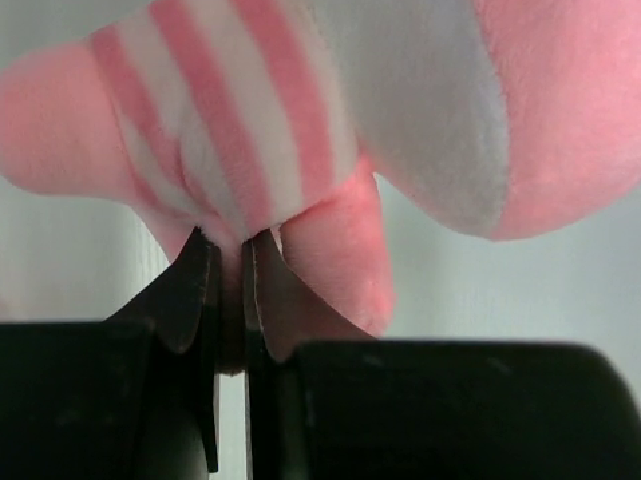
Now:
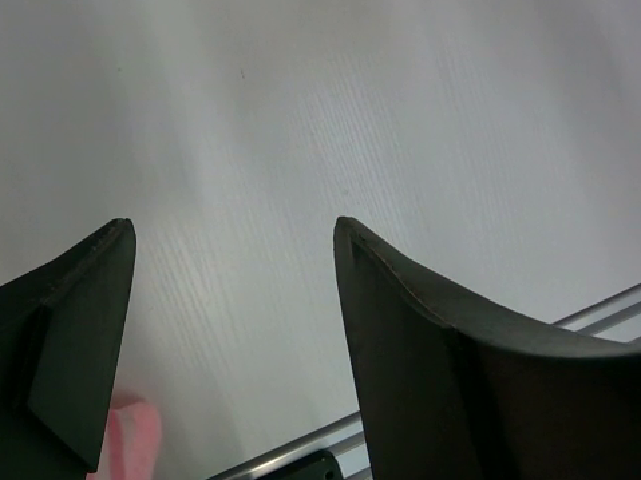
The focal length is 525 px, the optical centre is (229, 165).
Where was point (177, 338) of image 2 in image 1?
hidden
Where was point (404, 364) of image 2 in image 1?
on the gripper
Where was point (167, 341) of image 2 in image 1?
hidden
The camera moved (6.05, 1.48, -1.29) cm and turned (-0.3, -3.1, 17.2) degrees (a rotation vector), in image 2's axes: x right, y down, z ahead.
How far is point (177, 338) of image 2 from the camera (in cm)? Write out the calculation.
In image 1: hidden, so can't triangulate
Estimated depth ≈ 37.1 cm
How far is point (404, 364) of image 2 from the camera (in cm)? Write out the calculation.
In image 1: it moves with the camera, so can't triangulate
Estimated depth ≈ 8.8 cm
